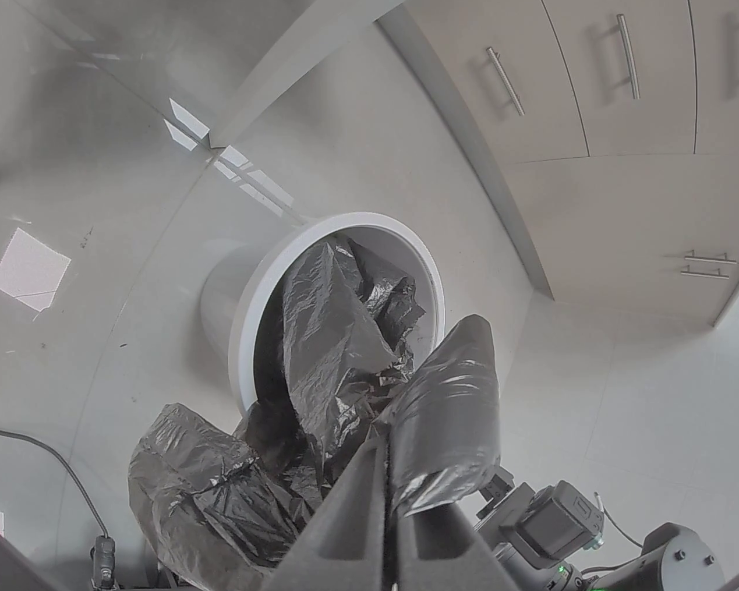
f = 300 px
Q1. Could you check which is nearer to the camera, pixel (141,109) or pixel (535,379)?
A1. pixel (141,109)

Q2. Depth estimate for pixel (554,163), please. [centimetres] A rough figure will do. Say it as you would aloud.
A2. fifty-eight centimetres

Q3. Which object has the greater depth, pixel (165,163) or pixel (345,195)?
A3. pixel (345,195)

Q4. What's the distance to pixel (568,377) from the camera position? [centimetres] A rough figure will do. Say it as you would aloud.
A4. one hundred two centimetres

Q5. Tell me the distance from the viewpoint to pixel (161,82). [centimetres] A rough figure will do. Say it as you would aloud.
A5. twenty-nine centimetres

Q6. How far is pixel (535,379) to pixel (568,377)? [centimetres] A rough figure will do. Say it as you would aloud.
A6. thirteen centimetres

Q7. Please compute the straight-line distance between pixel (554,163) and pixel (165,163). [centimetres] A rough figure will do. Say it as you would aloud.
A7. seventy-five centimetres

